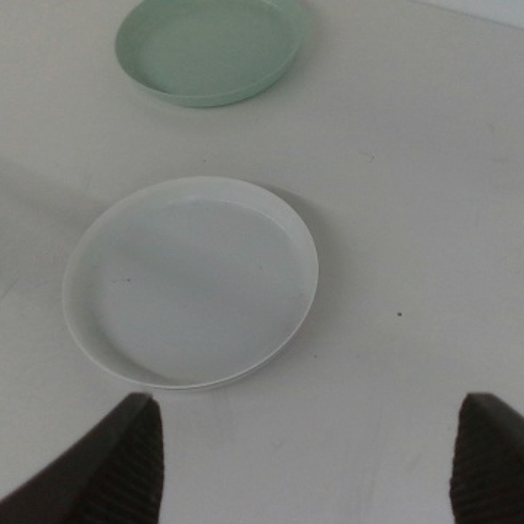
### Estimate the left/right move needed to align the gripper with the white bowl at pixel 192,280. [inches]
left 2.6 in

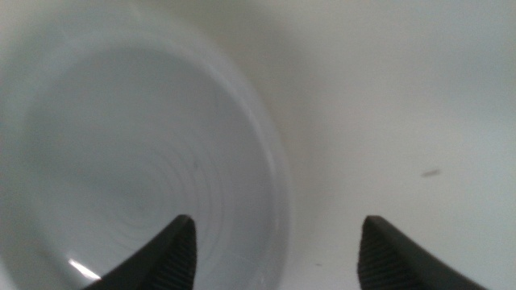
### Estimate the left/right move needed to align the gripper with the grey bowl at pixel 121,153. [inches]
left 3.1 in

